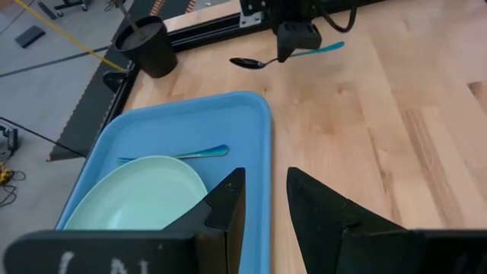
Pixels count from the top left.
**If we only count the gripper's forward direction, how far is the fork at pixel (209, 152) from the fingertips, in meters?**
0.287 meters

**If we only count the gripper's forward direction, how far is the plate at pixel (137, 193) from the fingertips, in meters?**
0.260 meters

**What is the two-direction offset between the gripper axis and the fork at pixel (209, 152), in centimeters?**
left 7.2 centimeters / down 10.7 centimeters

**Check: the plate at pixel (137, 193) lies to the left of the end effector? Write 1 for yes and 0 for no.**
1

